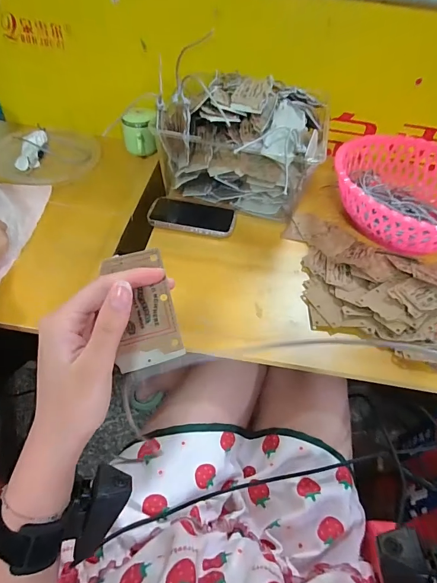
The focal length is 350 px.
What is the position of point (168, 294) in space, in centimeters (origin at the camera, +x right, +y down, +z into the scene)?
(-3.8, 0.2, 26.2)

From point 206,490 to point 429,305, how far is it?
0.420 m

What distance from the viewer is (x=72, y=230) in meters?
0.704

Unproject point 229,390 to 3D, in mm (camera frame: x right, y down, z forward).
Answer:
(18, 158, 558)

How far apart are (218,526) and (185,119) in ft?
1.940

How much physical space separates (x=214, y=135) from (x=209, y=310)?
0.327 m

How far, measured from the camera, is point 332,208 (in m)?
0.737

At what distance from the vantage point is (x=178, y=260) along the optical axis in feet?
1.915

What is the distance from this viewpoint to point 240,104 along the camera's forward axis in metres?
0.581

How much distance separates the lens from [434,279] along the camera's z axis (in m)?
0.569

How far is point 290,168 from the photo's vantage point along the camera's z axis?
2.042 ft

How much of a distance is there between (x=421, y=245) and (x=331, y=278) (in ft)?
0.542

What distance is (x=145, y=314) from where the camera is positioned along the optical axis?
26.0 cm

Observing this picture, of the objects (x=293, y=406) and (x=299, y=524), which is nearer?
(x=299, y=524)

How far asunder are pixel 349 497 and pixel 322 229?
1.470 ft

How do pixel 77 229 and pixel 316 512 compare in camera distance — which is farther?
pixel 77 229

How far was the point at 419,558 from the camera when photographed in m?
0.244

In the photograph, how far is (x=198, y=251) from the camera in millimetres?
604

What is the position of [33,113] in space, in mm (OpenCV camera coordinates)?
(-471, -452, 902)

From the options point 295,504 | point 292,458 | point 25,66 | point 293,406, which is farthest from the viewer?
point 25,66

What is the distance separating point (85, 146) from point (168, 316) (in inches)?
30.50

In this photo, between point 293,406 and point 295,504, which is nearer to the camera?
point 295,504

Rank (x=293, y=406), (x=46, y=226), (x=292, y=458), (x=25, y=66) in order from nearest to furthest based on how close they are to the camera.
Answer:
(x=292, y=458) → (x=293, y=406) → (x=46, y=226) → (x=25, y=66)
